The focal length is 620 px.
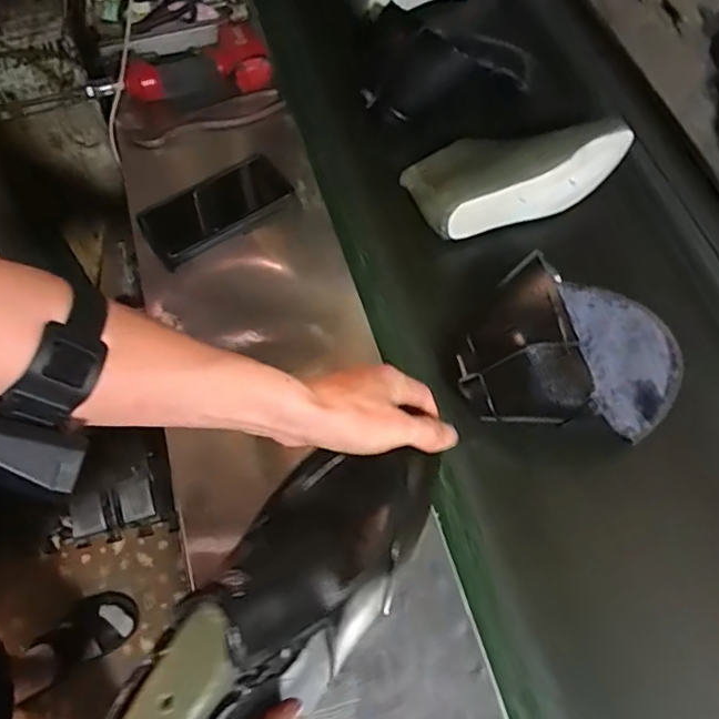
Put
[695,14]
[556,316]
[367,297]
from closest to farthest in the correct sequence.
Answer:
[556,316]
[367,297]
[695,14]

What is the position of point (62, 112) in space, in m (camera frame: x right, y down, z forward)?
(-0.568, -0.472, 1.147)

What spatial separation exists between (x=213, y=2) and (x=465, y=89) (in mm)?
466

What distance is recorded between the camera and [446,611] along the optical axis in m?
0.53

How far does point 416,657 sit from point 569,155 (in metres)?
0.54

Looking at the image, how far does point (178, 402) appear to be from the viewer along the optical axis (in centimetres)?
35.4

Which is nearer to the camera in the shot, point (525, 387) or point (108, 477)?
point (525, 387)

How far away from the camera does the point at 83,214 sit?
4.689ft

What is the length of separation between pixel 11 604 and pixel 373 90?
1.21m

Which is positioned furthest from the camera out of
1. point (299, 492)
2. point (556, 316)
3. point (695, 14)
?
point (695, 14)

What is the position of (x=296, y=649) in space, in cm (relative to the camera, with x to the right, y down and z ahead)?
(-4.0, 18.1, 38.7)

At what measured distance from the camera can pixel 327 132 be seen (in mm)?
815

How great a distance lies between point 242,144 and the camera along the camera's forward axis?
0.81 m

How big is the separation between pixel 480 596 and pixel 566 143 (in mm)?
489

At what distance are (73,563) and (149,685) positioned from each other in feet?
3.55

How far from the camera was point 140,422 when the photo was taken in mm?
356

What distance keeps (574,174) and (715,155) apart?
24.4cm

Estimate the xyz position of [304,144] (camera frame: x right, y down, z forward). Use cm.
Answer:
(-7.5, -28.8, 82.6)

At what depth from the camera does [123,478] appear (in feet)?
4.45

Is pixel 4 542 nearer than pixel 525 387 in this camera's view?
No

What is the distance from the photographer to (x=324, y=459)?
0.47m

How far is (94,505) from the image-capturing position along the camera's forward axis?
133.7cm

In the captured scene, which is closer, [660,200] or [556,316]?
[556,316]
